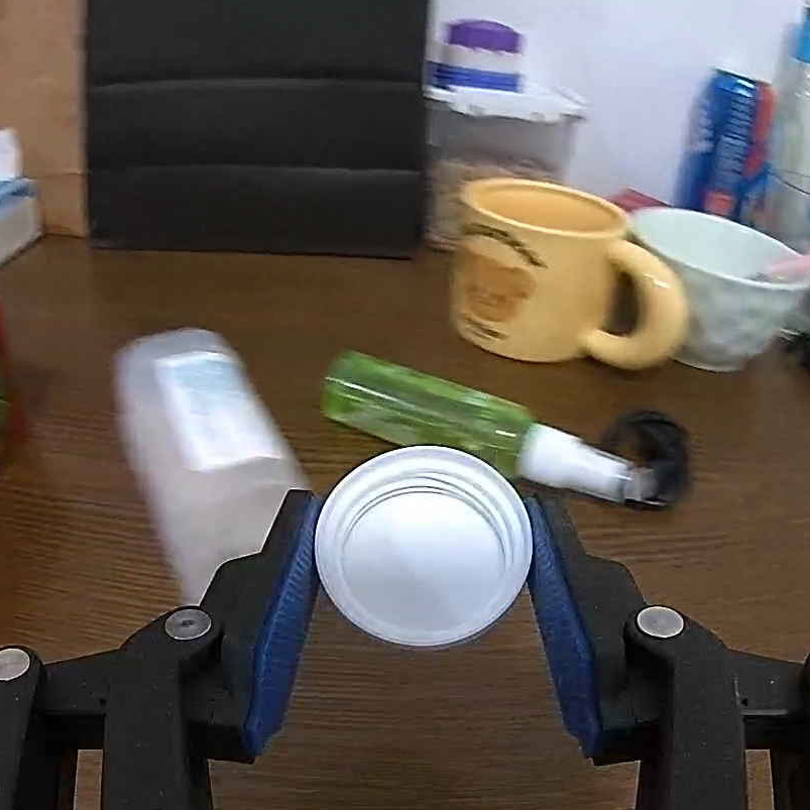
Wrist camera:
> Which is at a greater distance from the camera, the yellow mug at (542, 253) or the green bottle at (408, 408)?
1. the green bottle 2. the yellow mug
2.
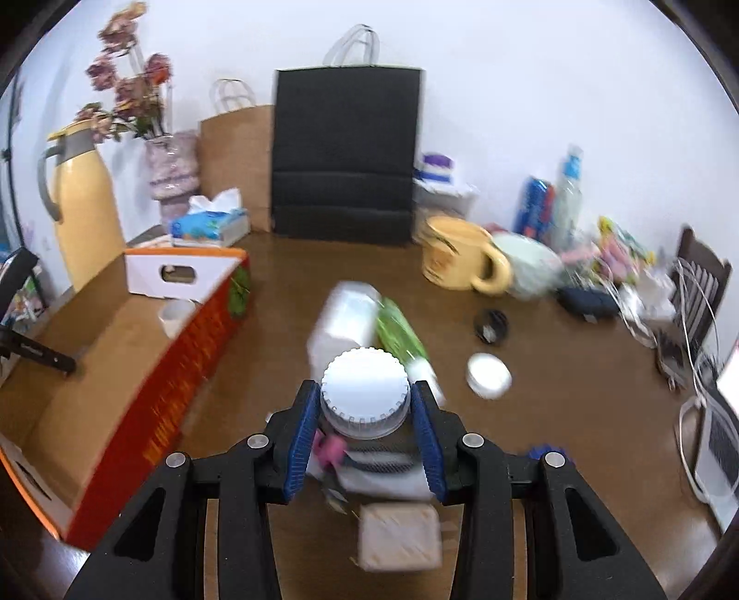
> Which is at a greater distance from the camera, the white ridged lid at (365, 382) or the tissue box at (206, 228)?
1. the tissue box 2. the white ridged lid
1.
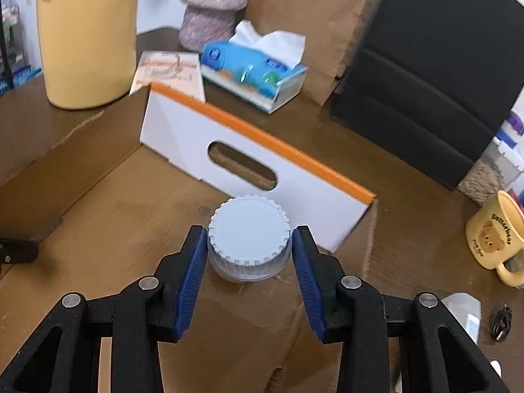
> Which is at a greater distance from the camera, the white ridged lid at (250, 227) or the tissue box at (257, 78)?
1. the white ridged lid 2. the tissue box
2.
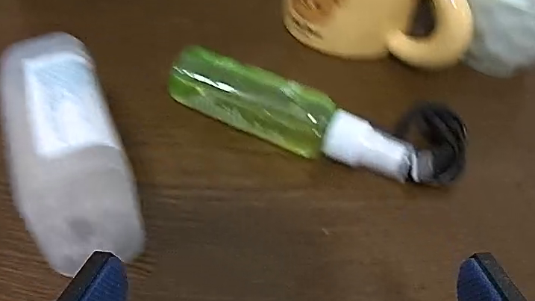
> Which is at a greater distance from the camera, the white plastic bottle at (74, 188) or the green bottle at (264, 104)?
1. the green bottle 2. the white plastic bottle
1.
